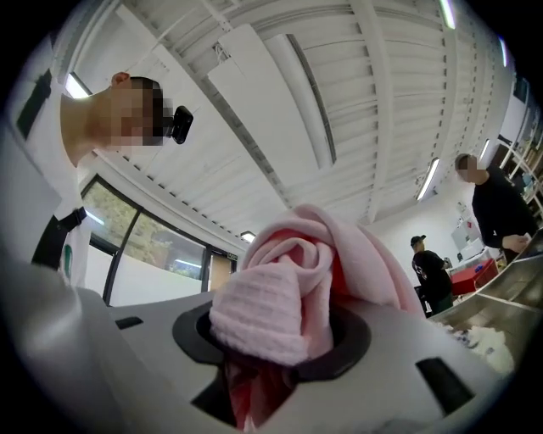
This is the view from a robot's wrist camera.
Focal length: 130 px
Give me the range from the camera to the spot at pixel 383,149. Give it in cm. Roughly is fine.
About 141 cm.

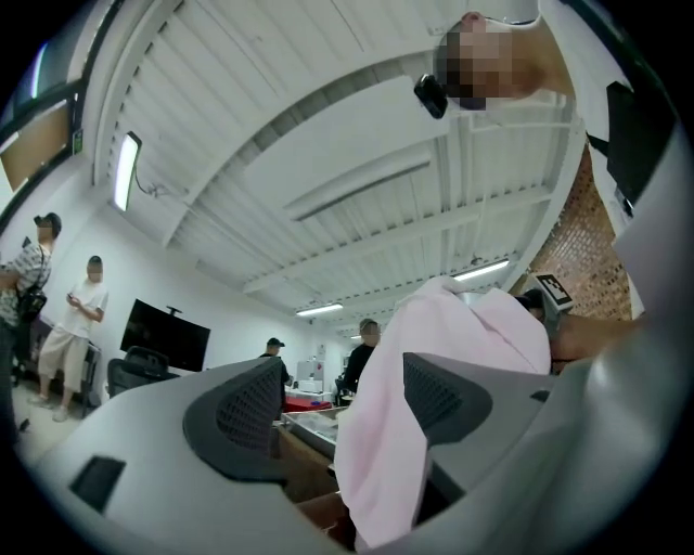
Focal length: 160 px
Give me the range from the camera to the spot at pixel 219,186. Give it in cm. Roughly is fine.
About 146 cm.

